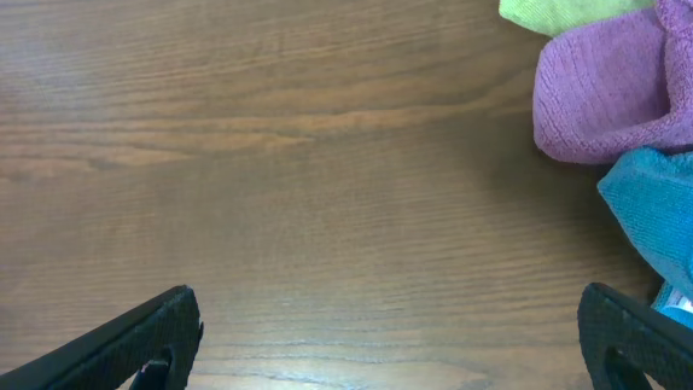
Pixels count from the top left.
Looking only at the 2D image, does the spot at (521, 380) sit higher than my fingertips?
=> No.
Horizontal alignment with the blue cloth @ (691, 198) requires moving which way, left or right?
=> Right.
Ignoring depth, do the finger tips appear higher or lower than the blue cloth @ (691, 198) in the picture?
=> In the picture, the finger tips appear lower than the blue cloth @ (691, 198).
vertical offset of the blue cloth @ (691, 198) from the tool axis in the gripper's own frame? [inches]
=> The gripper should go 0.9in down.
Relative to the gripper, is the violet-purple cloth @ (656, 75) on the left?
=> No.
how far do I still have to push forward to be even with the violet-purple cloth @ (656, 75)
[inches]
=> Around 7.7in to go.
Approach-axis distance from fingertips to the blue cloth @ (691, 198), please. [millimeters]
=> The blue cloth @ (691, 198) is 102mm ahead.
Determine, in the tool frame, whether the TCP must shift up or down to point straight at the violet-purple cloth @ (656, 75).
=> You'd move up.
